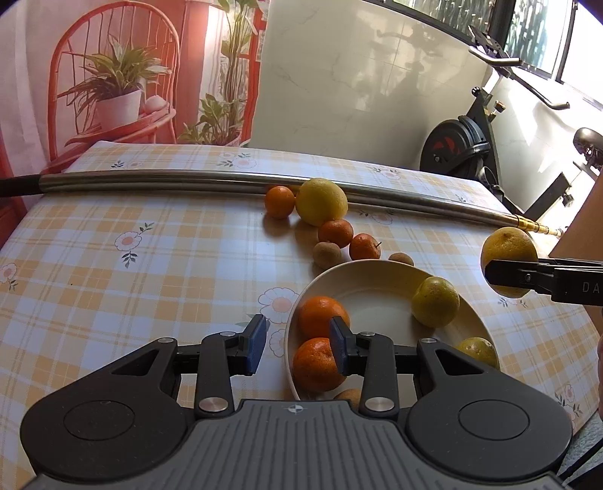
pixel 189,75 camera depth: 27 inches
camera-to-shallow cream round bowl at 381,298 distance: 10 inches
pixel 320,95 distance from lens: 49 inches
